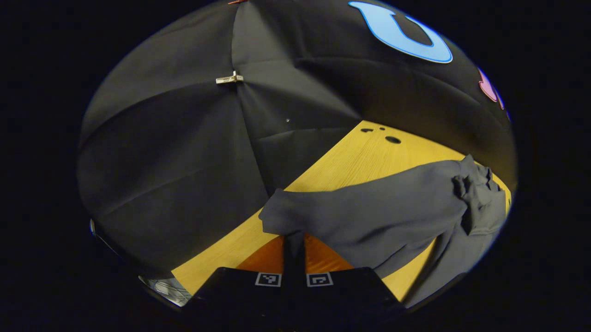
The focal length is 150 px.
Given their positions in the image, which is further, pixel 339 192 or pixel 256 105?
pixel 256 105

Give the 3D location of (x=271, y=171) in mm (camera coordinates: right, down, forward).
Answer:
(-97, 6, 586)

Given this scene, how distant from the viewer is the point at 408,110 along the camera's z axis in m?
0.355

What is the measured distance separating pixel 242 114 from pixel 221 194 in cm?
35.0

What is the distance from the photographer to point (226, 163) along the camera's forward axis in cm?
49.3

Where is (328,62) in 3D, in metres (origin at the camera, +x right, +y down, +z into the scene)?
(0.113, -0.427, 0.377)

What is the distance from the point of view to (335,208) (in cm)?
19.9

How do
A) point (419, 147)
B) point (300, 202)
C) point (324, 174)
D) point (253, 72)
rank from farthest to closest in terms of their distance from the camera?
point (253, 72), point (419, 147), point (324, 174), point (300, 202)

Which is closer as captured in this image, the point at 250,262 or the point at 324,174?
the point at 250,262

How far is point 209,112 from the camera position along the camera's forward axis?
15.61 inches

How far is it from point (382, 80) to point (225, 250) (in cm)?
60.7

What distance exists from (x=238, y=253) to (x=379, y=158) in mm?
364

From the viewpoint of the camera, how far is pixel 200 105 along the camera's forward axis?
367 millimetres

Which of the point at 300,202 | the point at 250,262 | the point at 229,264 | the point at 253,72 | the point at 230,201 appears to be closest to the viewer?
the point at 250,262

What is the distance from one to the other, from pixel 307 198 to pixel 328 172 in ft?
0.358

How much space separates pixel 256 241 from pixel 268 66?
1.952ft

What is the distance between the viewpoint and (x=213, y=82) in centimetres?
35.8

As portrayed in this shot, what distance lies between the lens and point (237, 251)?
0.482 ft

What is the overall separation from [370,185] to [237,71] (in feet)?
1.870

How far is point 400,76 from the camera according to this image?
0.277 metres

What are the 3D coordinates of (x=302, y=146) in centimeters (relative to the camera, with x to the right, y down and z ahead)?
(2.7, -10.6, 58.6)

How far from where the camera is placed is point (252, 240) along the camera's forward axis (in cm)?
16.0

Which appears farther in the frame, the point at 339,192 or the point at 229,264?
the point at 339,192
